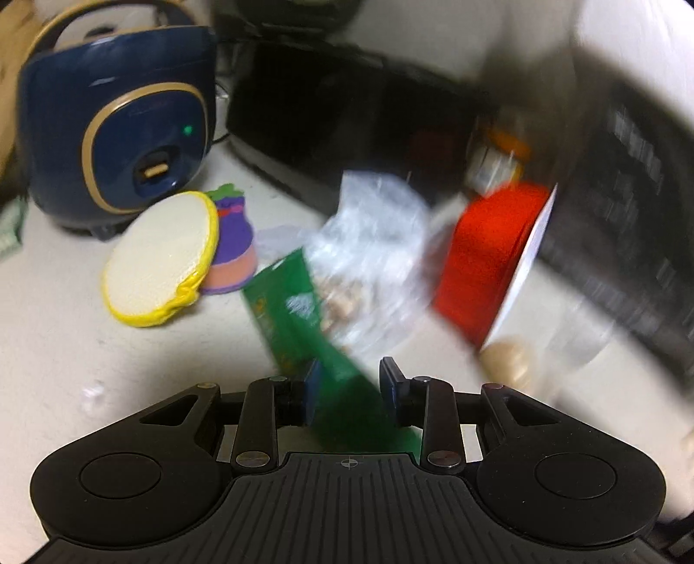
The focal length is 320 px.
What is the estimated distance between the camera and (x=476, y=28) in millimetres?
364

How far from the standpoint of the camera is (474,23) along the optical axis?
360 mm

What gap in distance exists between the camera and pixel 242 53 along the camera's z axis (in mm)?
294

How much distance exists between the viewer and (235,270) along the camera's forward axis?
8.80 inches

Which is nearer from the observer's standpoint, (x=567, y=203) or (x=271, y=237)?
(x=271, y=237)

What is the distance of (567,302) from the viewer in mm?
332

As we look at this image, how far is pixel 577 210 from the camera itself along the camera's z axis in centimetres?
29.9

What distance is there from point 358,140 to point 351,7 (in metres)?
0.36

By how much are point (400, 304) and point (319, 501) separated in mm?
221

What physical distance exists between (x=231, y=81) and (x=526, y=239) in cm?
36.9

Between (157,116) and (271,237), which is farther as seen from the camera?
(271,237)

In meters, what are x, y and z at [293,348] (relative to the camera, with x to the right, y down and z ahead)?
(-0.032, 0.036, 0.187)

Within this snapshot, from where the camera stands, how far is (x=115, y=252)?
0.704 feet

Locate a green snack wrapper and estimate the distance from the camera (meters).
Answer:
[295, 313], 0.195 meters

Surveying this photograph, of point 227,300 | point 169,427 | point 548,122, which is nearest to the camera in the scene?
point 169,427

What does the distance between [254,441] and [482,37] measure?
0.57 metres

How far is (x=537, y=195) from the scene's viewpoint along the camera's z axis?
245 millimetres

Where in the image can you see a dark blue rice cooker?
(117, 139)

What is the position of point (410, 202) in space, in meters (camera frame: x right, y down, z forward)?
(0.053, -0.072, 0.268)
